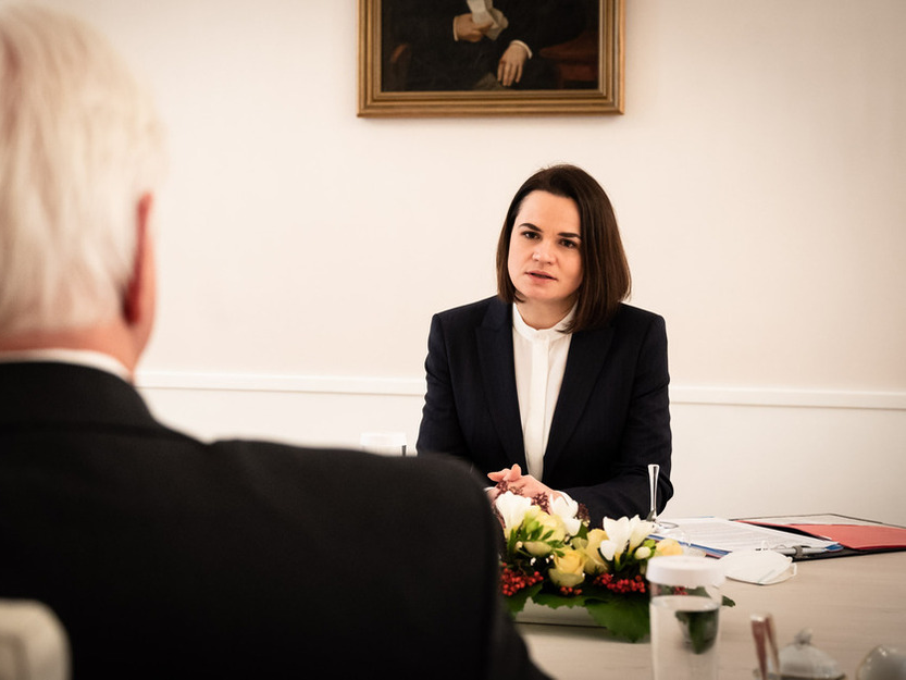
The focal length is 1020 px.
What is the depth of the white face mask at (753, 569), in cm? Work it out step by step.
Edges: (722, 567), (796, 567)
Actual span: about 14.5 cm
Apparent span = 796 - 722 = 74 px
Depth = focal length * actual span / apparent span = 1020 * 14.5 / 74 = 199.9 cm
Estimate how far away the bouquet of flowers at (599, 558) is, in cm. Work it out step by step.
Edges: (495, 509), (682, 551)
Actual span: about 30.1 cm
Apparent span = sqrt((682 - 495)^2 + (551 - 509)^2) = 192 px
Depth = focal length * actual span / apparent span = 1020 * 30.1 / 192 = 159.9 cm
